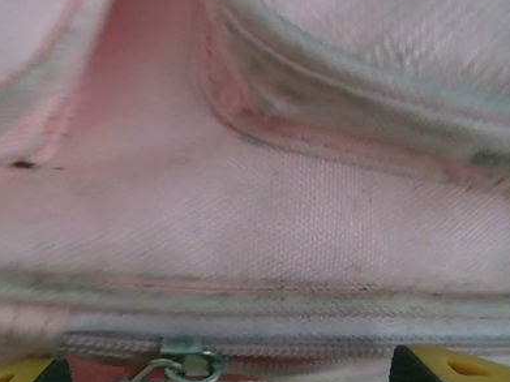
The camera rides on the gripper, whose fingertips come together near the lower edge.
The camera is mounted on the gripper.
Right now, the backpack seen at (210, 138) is 4 centimetres from the gripper tips.
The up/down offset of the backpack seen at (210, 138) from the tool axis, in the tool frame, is 4 centimetres up.
